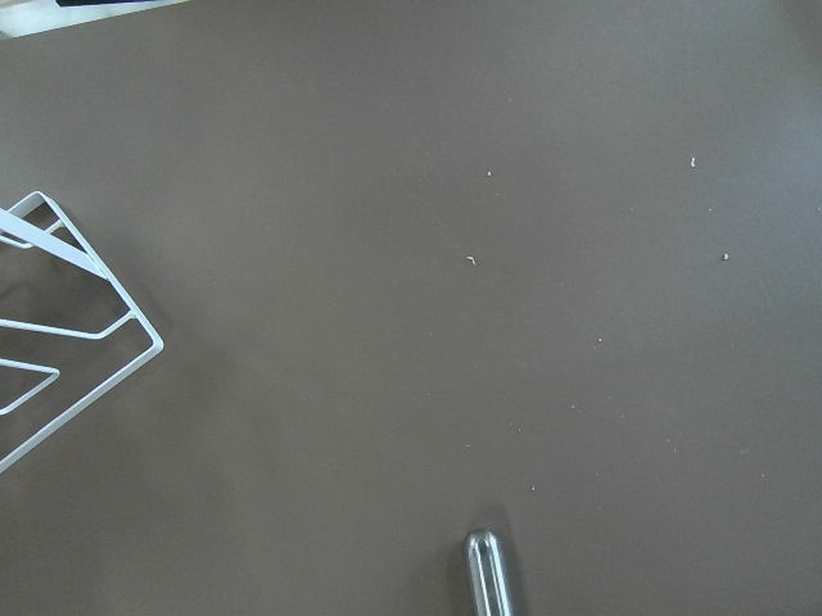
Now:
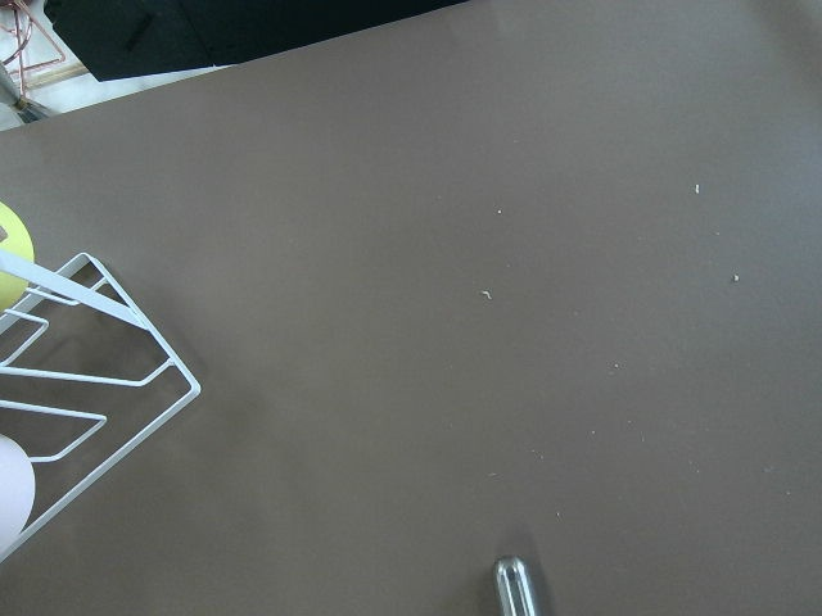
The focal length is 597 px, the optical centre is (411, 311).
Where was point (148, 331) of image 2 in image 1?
[107, 281]
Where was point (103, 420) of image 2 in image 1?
[55, 373]
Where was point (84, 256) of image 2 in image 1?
[38, 195]
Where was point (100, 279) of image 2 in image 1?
[56, 221]
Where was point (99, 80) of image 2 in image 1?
[61, 5]
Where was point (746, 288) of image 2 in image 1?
[735, 267]
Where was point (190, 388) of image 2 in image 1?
[152, 343]
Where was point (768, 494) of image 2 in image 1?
[743, 476]
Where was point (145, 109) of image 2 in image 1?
[111, 38]
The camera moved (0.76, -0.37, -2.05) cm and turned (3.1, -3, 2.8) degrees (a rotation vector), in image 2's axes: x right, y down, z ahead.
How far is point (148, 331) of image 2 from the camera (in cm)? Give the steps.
Same point in image 1: (107, 281)
Lens distortion: small
With the camera's turn undone = (107, 281) rotated by (-3.1, 3, -2.8) degrees = (145, 327)
Disparity in y = 327 − 331 = -4 px, too small to triangulate
Depth by eye ≈ 41.7 cm
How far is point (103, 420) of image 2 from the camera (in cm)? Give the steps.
Same point in image 1: (55, 373)
Lens distortion: small
With the camera's turn undone = (55, 373) rotated by (-3.1, 3, -2.8) degrees = (98, 420)
Disparity in x = 98 − 103 = -5 px, too small to triangulate
Depth by eye ≈ 40.3 cm
